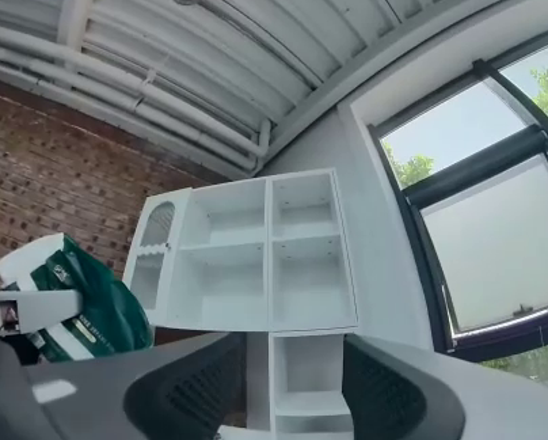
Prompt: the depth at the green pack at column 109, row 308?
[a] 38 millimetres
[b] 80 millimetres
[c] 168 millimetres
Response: [c] 168 millimetres

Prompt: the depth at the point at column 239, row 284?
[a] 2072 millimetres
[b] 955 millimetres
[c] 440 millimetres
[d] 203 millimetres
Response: [b] 955 millimetres

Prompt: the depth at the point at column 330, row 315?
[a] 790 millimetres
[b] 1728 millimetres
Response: [a] 790 millimetres

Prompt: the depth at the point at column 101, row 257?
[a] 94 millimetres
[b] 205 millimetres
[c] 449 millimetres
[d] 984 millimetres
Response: [d] 984 millimetres

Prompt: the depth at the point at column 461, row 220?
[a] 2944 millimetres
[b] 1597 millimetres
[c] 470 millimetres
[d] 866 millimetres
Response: [d] 866 millimetres

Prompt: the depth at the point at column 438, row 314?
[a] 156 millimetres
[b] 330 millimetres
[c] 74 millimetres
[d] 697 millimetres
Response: [d] 697 millimetres

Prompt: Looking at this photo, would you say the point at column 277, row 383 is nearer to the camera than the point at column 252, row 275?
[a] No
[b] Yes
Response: [b] Yes

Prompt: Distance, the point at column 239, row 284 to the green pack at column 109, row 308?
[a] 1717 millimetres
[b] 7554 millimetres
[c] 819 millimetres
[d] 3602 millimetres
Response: [c] 819 millimetres

